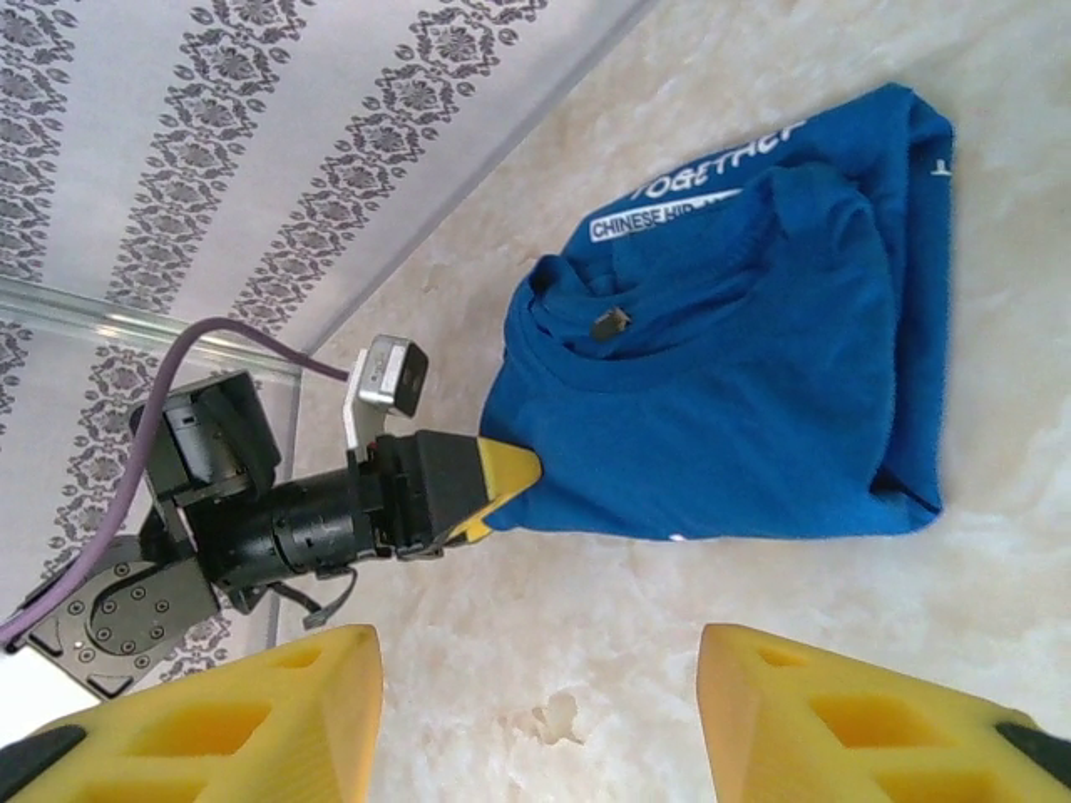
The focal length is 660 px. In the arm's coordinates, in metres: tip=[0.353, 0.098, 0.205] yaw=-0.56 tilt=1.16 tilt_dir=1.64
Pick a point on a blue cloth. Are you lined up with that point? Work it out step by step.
Blue cloth: at (763, 402)
Spot straight below the gripper: (1040, 663)
Gap right in the image ≈ -0.050 m
Gap up in the image ≈ 0.091 m
Image right, in the arm's axes = (cos(yaw), sin(yaw)) = (cos(-0.56), sin(-0.56)) = (0.847, -0.531)
Image up, in the arm's axes = (-sin(yaw), cos(yaw)) = (0.531, 0.847)
Move = gap right · image right + gap up · image up = -0.050 · (0.847, -0.531) + 0.091 · (0.531, 0.847) = (0.006, 0.104) m
New position = tip + move = (0.353, 0.098) + (0.006, 0.104) = (0.359, 0.202) m
Distance to move = √(0.006² + 0.104²) = 0.104 m
Lined up (within 0.02 m)? 0.104 ≥ 0.02, so no
